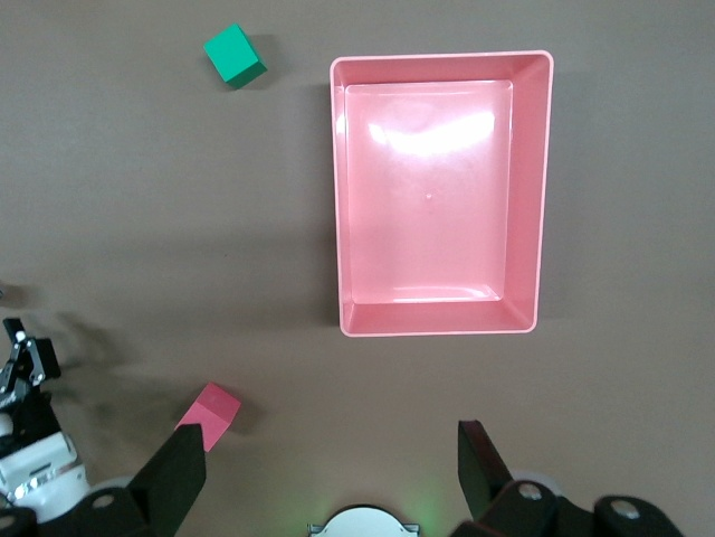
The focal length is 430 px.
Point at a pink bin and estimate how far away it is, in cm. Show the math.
Location: (532, 200)
Edges: (440, 55), (448, 334)
Span in pixels = √((448 − 440)² + (334 − 55)²) = 279 px
Physical span ≈ 32.4 cm
Depth = focal length × physical span / span in pixels = 430 × 32.4 / 279 = 49.9 cm
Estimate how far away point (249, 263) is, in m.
0.618
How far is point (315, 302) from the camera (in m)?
0.630
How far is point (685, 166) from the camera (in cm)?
57.4
